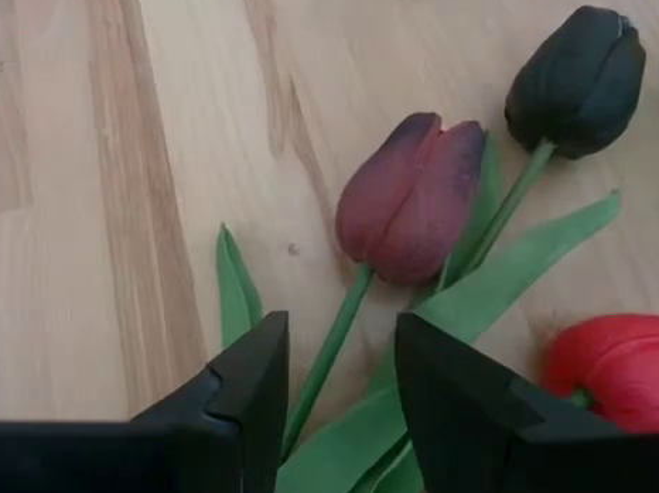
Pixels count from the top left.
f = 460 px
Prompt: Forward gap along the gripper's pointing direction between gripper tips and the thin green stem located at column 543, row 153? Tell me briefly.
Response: The thin green stem located at column 543, row 153: 0.035 m.

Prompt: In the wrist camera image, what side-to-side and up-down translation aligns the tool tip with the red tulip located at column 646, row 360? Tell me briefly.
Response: Roughly 0.066 m to the right and 0.003 m down.

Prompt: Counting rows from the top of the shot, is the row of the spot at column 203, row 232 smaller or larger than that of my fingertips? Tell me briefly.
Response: The row number is smaller for the spot at column 203, row 232.

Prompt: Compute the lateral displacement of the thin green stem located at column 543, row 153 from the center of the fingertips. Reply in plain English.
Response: For the thin green stem located at column 543, row 153: 0.058 m to the right.

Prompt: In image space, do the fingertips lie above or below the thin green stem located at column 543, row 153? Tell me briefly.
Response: The fingertips appear below the thin green stem located at column 543, row 153 in the frame.

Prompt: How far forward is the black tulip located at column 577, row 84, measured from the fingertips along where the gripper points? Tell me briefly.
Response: Looks like 0.032 m.

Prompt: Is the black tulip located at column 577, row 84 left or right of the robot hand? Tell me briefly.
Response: Confirmed: right.

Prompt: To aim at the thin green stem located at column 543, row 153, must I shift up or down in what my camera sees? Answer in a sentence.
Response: That's a move up.

